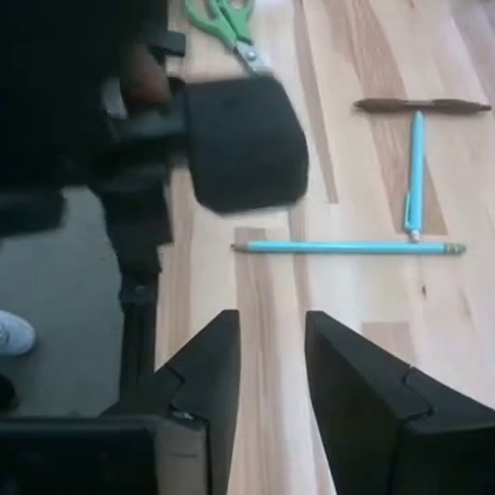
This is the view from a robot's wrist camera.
The dark brown pen seen at x=374, y=105 sits 362 millimeters from the gripper's fingertips.
The teal pen seen at x=417, y=142 is located 347 millimeters from the end effector's fingertips.
